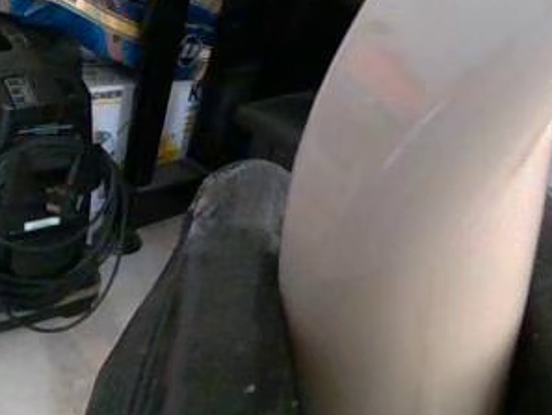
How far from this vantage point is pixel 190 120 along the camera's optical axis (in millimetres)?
1375

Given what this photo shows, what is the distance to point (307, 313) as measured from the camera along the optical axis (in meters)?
0.065

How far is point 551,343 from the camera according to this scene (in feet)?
0.210

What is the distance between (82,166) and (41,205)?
7.2 cm

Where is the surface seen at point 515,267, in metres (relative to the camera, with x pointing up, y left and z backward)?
(-0.005, -0.020, -0.062)

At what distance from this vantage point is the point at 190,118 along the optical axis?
1374mm

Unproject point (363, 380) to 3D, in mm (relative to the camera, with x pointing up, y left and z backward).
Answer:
(-15, -8, -65)

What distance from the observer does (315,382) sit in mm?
67

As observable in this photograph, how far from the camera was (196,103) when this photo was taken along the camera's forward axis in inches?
53.82

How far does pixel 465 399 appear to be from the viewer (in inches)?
2.59

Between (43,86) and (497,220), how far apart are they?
92.2 cm

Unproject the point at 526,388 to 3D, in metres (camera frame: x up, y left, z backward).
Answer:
(-0.016, -0.022, -0.066)

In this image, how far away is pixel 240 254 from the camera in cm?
7.0

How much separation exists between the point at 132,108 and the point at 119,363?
1.191 metres

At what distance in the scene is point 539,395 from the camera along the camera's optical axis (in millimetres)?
64
